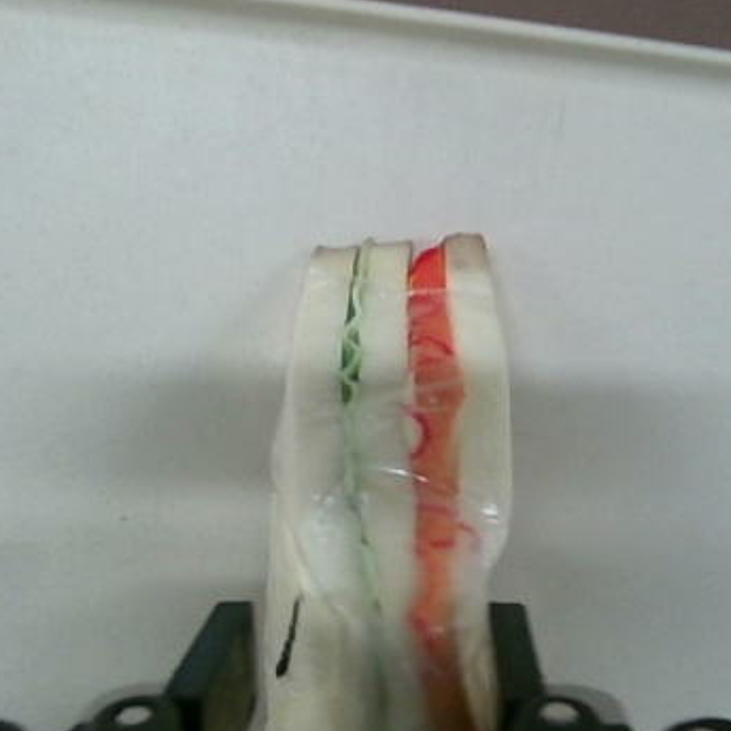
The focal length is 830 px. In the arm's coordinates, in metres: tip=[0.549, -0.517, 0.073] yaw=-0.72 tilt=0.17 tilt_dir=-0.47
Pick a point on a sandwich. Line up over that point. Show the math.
Sandwich: pixel (389, 498)
Spot straight below the gripper: (373, 642)
Gap right in the image ≈ 0.003 m
Gap up in the image ≈ 0.030 m
Image right, in the arm's axes = (cos(yaw), sin(yaw)) = (cos(-0.72), sin(-0.72)) = (0.752, -0.659)
Image up, in the arm's axes = (-sin(yaw), cos(yaw)) = (0.659, 0.752)
Move = gap right · image right + gap up · image up = 0.003 · (0.752, -0.659) + 0.030 · (0.659, 0.752) = (0.022, 0.021) m
Target = tip + move = (0.549, -0.517) + (0.022, 0.021) = (0.571, -0.496) m
Distance to move = √(0.022² + 0.021²) = 0.030 m
Lined up before the move (within 0.02 m)? 0.030 ≥ 0.02, so no
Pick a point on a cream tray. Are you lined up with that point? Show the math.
Cream tray: pixel (7, 281)
Spot straight below the gripper: (373, 642)
Gap right in the image ≈ -0.084 m
Gap up in the image ≈ 0.073 m
Image right, in the arm's axes = (cos(yaw), sin(yaw)) = (cos(-0.72), sin(-0.72)) = (0.752, -0.659)
Image up, in the arm's axes = (-sin(yaw), cos(yaw)) = (0.659, 0.752)
Move = gap right · image right + gap up · image up = -0.084 · (0.752, -0.659) + 0.073 · (0.659, 0.752) = (-0.015, 0.110) m
Target = tip + move = (0.549, -0.517) + (-0.015, 0.110) = (0.534, -0.407) m
Distance to move = √((-0.015)² + 0.110²) = 0.111 m
Lined up (within 0.02 m)? 0.111 ≥ 0.02, so no
